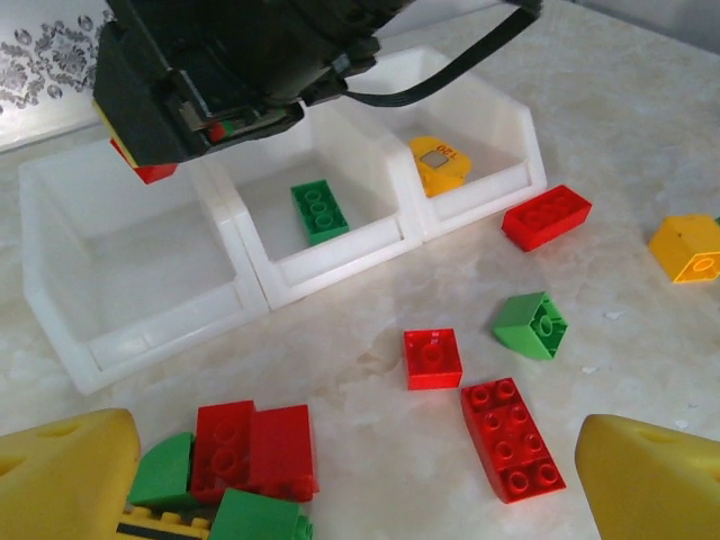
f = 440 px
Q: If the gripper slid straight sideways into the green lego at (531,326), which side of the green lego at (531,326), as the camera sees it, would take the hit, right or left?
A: left
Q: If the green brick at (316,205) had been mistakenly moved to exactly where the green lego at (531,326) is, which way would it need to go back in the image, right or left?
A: left
